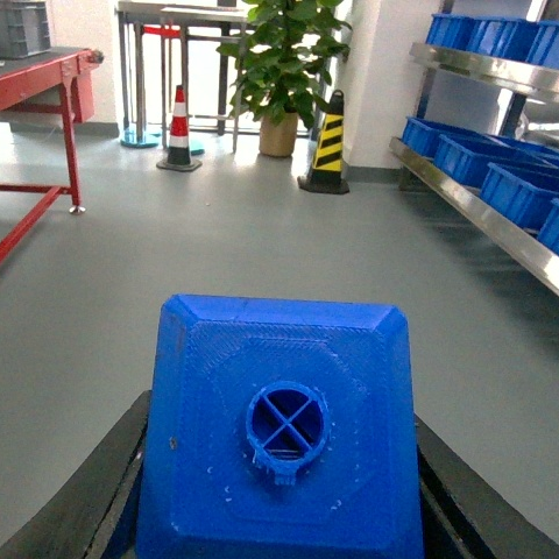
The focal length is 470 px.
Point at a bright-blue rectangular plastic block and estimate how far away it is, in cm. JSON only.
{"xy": [281, 451], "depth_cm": 6.5}
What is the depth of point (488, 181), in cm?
222.6
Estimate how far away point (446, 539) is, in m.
0.069
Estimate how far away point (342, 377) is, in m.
0.070
